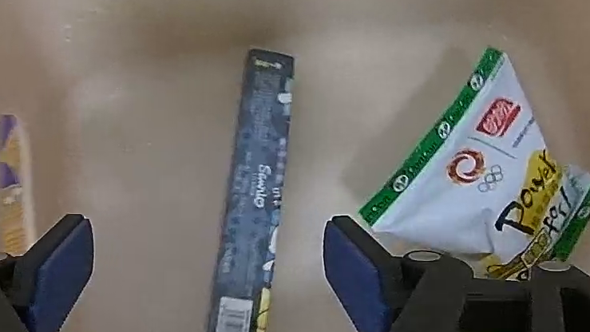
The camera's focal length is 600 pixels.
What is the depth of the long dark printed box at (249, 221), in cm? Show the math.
True size ≈ 2.5 cm
Opposite edges: (222, 218), (278, 226)
Apparent size = √((278 - 222)² + (226 - 218)²) = 57 px
Depth = focal length × true size / apparent size = 600 × 2.5 / 57 = 26.3 cm
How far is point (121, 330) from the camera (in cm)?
24.7
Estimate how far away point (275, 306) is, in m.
0.255
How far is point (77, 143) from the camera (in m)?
0.289
